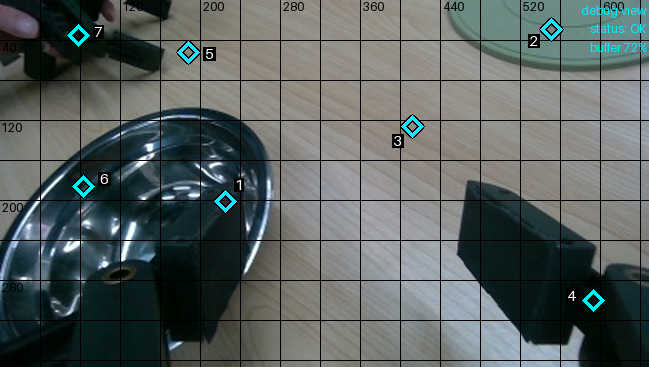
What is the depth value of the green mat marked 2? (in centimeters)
22.5 centimetres
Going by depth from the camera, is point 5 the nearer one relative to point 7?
No
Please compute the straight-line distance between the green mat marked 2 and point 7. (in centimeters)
34.7 centimetres
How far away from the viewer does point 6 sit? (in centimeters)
18.9 centimetres
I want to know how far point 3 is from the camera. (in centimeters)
20.8 centimetres
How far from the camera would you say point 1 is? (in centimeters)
8.6 centimetres
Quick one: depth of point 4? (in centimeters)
6.4 centimetres
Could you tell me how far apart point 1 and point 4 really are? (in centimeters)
8.3 centimetres
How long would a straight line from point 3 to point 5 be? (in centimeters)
22.8 centimetres
